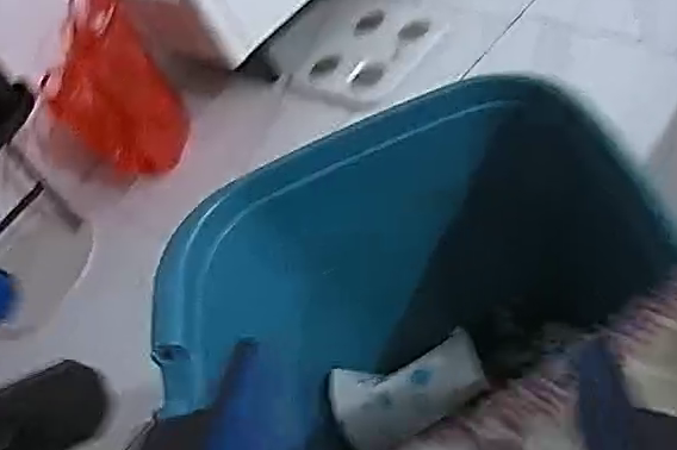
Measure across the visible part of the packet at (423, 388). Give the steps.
Physical span ≈ 7.7 cm
Endpoints: (336, 422), (482, 366)
Apparent span = √((482 - 336)² + (422 - 366)²) = 156 px
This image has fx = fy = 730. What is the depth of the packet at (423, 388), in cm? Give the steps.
Depth = focal length × physical span / apparent span = 730 × 7.7 / 156 = 36.0 cm
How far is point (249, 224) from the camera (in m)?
0.33
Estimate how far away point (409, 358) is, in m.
0.42
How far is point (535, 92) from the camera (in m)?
0.31
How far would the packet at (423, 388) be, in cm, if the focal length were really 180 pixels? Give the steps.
Depth = focal length × physical span / apparent span = 180 × 7.7 / 156 = 8.9 cm
